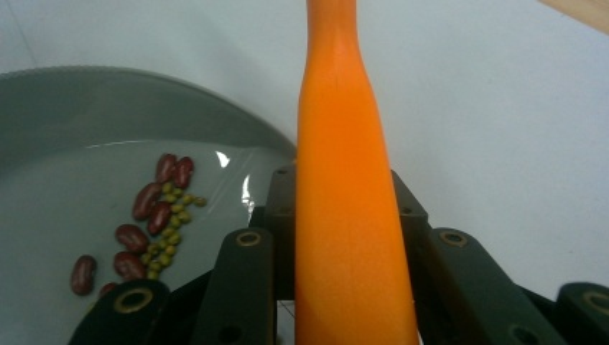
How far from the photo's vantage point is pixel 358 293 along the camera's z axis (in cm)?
6.3

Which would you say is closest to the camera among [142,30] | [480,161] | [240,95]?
[480,161]

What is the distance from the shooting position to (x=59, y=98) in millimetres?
166

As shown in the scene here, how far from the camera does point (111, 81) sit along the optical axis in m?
0.17

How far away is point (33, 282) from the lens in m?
0.12

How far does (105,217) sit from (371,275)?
0.13 meters

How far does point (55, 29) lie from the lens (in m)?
0.20

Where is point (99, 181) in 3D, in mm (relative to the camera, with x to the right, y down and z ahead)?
(-97, 4, 147)

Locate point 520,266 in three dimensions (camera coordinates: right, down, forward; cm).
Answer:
(8.8, 3.8, 12.5)

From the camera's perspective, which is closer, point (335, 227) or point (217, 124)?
point (335, 227)

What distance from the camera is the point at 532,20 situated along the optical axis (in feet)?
0.65

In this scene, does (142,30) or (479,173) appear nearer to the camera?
(479,173)

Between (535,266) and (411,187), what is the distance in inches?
2.23

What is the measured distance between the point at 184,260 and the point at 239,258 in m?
0.07

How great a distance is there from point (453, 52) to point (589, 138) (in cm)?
8.2

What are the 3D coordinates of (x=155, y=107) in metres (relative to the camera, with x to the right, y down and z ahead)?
(-0.080, -0.036, 0.168)

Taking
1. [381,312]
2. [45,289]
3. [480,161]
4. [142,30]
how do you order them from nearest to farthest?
[381,312] → [45,289] → [480,161] → [142,30]

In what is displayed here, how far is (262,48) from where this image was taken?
0.19 meters

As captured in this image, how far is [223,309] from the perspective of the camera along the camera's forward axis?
0.05 m

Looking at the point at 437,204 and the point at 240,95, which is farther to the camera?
the point at 240,95

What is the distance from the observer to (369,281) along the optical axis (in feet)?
0.21

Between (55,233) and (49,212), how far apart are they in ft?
0.04

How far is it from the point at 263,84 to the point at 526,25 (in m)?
0.17
